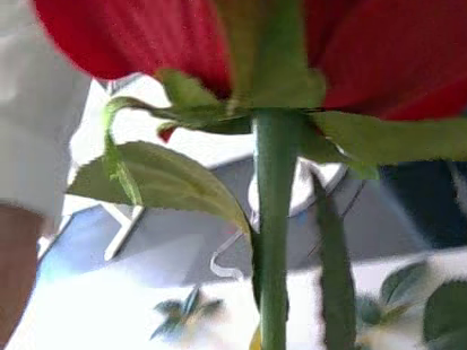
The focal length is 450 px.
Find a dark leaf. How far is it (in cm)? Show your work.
Position in the image: (401, 285)
Opposite edges: (390, 274), (415, 288)
Size in the image = √((415 - 390)² + (288 - 274)²) = 29 px
Real size ≈ 3.2 cm
Distance = focal length · real size / size in the image = 450 · 3.2 / 29 = 49.7 cm
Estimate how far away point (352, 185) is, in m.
1.910
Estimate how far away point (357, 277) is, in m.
0.541
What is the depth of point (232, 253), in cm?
206.6
